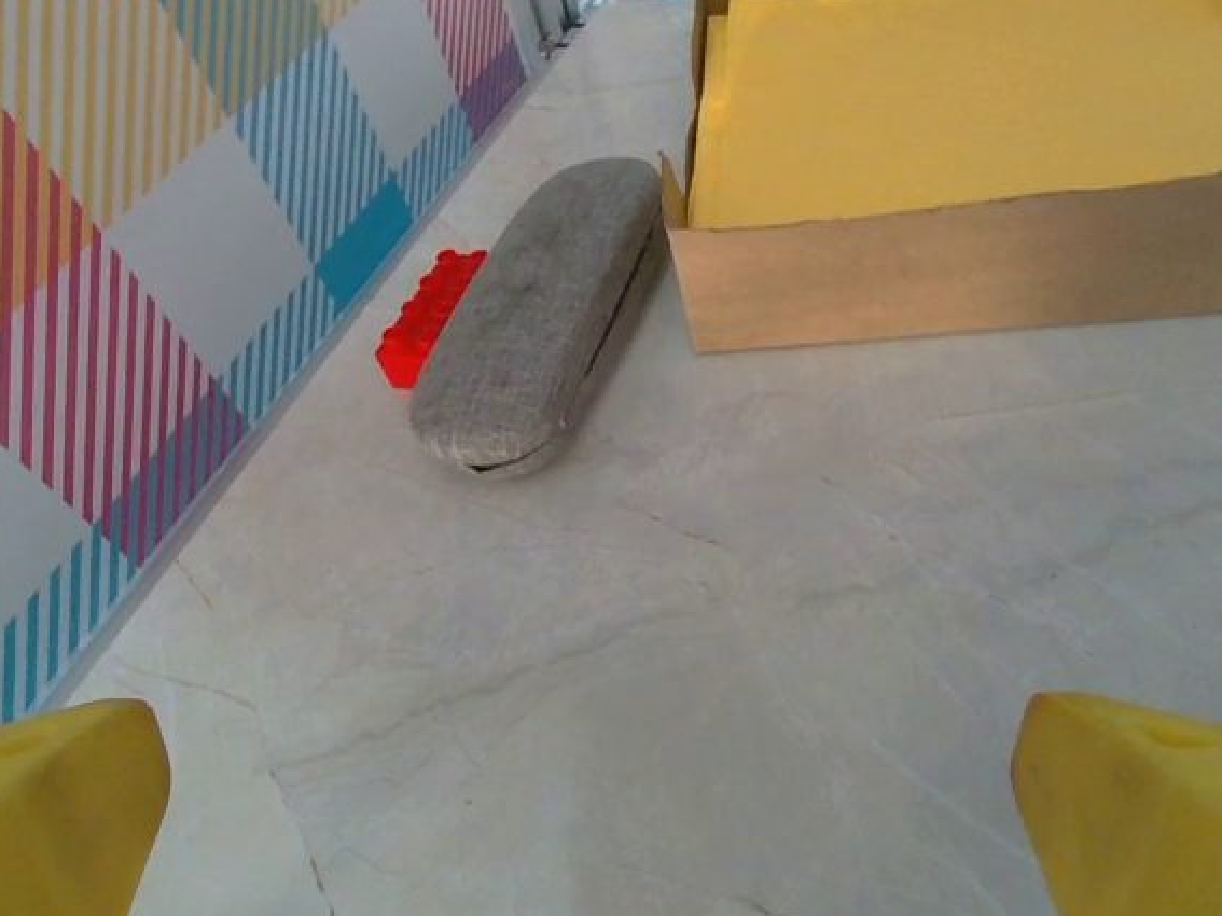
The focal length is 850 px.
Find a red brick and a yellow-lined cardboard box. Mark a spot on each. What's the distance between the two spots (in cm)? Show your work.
Red brick: at (432, 317), depth ≈ 33.9 cm
Yellow-lined cardboard box: at (960, 100), depth ≈ 33.1 cm
Offset across the image ≈ 22.6 cm
Depth offset = 33.9 - 33.1 = 0.8 cm
Total distance = √(offset across the image² + depth offset²) = √(22.6² + 0.8²) = 22.6 cm
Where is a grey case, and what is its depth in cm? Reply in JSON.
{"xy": [539, 317], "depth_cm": 29.7}
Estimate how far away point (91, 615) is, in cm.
36.5
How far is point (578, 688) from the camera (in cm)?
23.8
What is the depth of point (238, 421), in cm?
42.5
